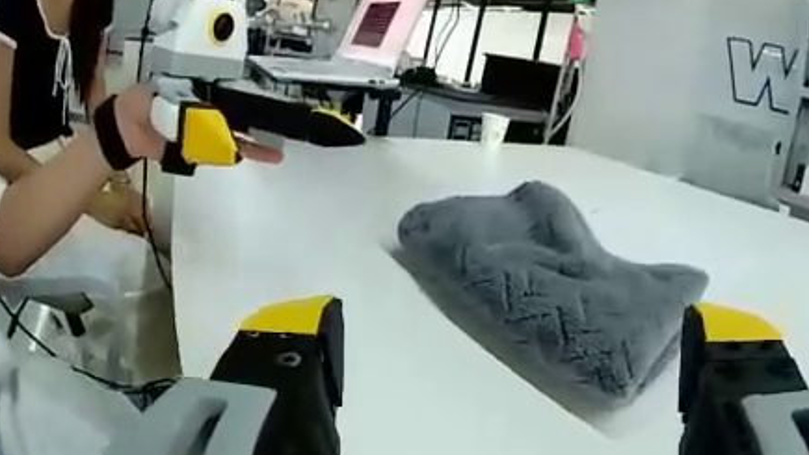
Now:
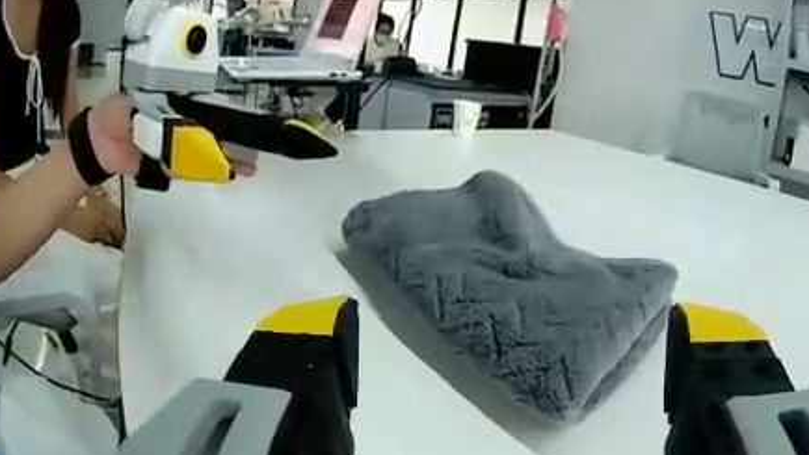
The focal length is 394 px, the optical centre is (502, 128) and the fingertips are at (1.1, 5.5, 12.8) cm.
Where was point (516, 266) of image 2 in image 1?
[571, 267]
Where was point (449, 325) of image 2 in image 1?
[516, 317]
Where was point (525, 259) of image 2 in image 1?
[578, 261]
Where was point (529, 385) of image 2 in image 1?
[594, 367]
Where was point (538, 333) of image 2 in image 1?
[600, 322]
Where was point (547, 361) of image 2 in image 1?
[610, 345]
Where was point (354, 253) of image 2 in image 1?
[411, 251]
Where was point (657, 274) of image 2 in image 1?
[690, 278]
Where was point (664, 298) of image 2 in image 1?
[696, 298]
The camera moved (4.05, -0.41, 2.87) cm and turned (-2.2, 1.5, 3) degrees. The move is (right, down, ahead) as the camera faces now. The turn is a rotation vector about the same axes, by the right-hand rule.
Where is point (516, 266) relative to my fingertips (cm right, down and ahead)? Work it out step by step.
Same point in image 1: (571, 267)
Lens distortion: too large to triangulate
Estimated depth ~ 25.9 cm
Right of the camera ~ 0.9 cm
Down from the camera ~ 9.5 cm
From the fingertips = (right, down, depth) - fingertips = (0.9, 9.5, 25.9) - (1.1, 5.5, 12.8) = (-0.2, 4.0, 13.1) cm
If I closed now, would that point be between the fingertips? no
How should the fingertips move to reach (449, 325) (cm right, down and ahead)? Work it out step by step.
Same point in image 1: (516, 317)
Lens distortion: too large to triangulate
Estimated depth ~ 21.0 cm
Right of the camera ~ -3.2 cm
Down from the camera ~ 11.7 cm
From the fingertips = (right, down, depth) - fingertips = (-3.2, 11.7, 21.0) - (1.1, 5.5, 12.8) = (-4.3, 6.2, 8.2) cm
If I closed now, would that point be between the fingertips? no
